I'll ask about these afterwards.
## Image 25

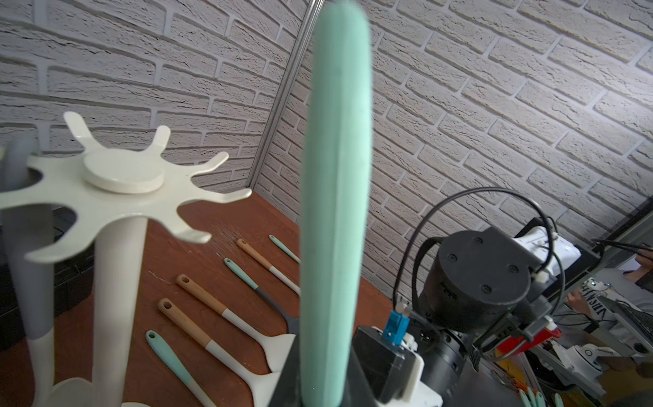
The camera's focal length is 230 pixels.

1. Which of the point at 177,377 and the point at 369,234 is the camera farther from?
I'd go with the point at 369,234.
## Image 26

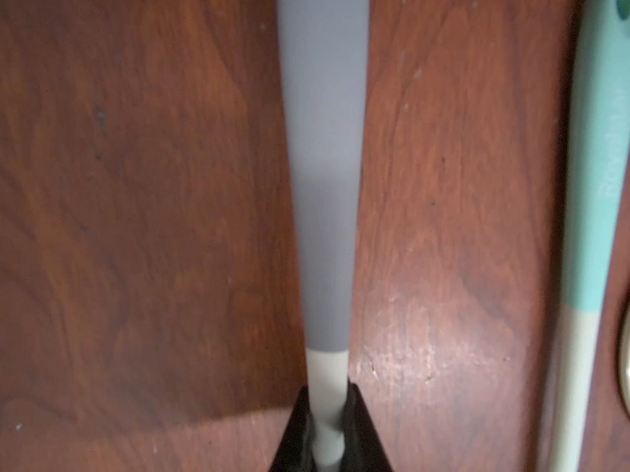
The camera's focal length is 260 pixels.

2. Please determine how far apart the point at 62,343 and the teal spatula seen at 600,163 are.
About 7.5 in.
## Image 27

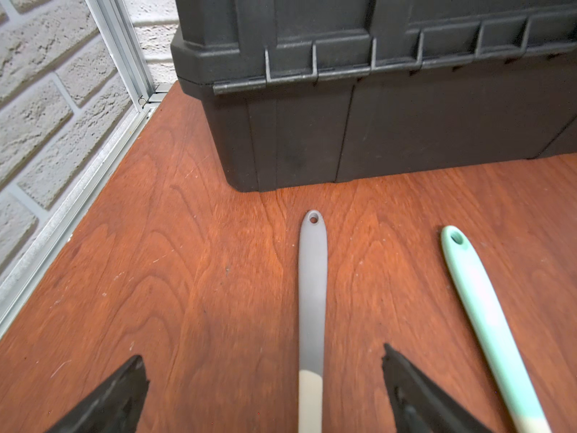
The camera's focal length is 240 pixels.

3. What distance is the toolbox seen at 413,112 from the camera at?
6.9 in, roughly.
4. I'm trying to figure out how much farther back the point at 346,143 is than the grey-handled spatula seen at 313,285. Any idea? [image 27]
by 1.0 in
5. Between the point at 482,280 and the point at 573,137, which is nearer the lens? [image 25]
The closer one is the point at 482,280.
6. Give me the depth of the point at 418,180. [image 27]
Estimated at 9.2 in.
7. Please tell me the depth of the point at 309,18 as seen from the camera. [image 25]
28.0 in from the camera.
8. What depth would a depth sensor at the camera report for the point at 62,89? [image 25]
That's 14.6 in.
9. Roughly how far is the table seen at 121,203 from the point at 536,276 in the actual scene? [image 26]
Best guess: 6.1 in.
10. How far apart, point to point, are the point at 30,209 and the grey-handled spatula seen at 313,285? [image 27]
Estimated: 12.0 in.
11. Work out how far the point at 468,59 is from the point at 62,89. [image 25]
It comes to 33.8 in.
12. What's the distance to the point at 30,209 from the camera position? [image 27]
9.2 in or so.
